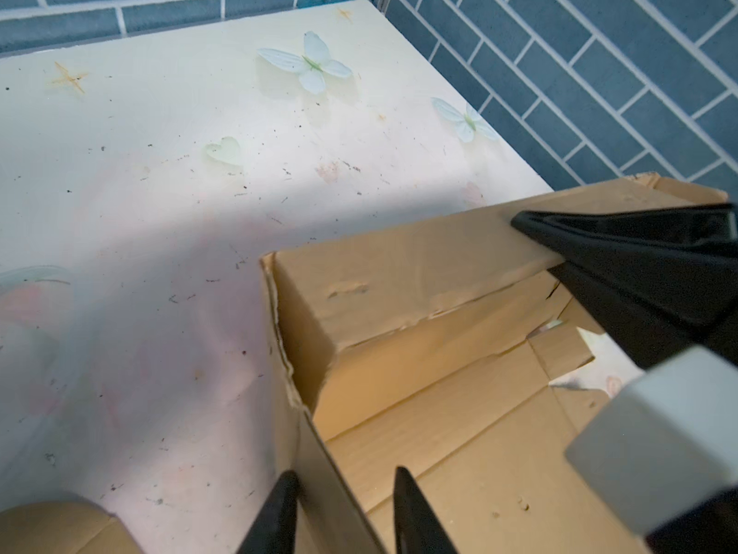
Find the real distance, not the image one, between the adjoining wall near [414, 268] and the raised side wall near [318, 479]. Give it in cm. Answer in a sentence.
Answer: The distance of the adjoining wall near [414, 268] from the raised side wall near [318, 479] is about 7.4 cm.
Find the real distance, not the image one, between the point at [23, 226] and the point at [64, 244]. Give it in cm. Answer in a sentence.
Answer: The distance of the point at [23, 226] from the point at [64, 244] is about 2.8 cm.
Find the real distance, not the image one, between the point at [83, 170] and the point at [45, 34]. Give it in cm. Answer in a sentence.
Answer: The distance of the point at [83, 170] from the point at [45, 34] is about 16.6 cm.
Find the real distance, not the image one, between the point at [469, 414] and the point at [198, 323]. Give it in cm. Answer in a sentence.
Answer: The distance of the point at [469, 414] from the point at [198, 323] is about 23.3 cm.
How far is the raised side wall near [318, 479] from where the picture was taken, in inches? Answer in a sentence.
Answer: In camera coordinates, the raised side wall near [318, 479] has a depth of 2.9 in.
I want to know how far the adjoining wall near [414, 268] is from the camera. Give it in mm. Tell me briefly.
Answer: The adjoining wall near [414, 268] sits 120 mm from the camera.
